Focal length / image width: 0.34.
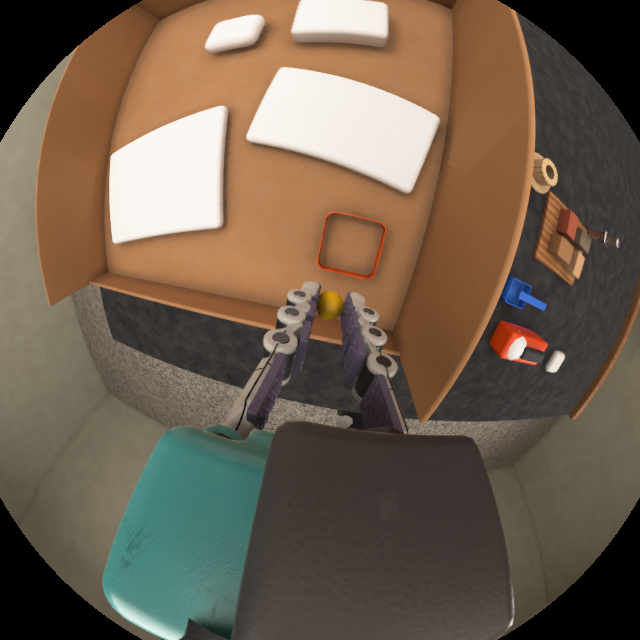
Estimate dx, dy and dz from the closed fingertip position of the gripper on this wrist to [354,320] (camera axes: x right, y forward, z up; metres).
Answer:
(0.013, -0.025, -0.005)

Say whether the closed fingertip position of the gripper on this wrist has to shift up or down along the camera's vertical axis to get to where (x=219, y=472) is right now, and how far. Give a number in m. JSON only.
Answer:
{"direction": "down", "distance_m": 0.033}

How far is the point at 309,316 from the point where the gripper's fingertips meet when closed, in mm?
33

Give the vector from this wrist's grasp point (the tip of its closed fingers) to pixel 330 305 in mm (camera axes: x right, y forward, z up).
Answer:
(0, 2, 5)

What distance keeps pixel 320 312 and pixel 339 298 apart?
1.7 cm

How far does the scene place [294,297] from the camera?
129 mm

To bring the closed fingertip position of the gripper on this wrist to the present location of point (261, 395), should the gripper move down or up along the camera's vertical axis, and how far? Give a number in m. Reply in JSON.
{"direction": "down", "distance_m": 0.029}

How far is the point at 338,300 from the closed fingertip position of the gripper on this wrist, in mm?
12

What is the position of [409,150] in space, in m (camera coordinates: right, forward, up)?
(0.181, 0.328, 0.343)

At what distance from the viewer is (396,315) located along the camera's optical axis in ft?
1.742

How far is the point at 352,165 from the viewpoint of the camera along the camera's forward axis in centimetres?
36.1

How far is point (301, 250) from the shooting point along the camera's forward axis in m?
0.481

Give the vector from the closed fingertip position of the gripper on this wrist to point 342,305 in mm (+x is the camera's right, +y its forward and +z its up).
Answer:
(9, 8, 5)

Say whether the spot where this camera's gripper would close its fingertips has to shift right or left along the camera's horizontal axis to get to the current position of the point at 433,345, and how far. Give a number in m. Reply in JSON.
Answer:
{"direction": "right", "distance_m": 0.179}

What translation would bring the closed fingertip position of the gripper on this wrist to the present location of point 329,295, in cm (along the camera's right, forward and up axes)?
(0.0, 0.5, 1.2)

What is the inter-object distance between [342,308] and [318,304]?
1.7 cm

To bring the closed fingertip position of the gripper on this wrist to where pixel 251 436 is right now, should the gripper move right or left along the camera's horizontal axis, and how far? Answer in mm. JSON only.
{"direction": "left", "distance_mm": 23}

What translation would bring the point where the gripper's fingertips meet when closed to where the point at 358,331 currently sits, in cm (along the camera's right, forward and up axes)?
(1.4, -2.8, -1.1)

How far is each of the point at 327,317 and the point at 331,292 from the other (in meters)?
0.018

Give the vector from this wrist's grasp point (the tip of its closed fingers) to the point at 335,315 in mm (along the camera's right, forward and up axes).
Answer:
(4, 6, -2)
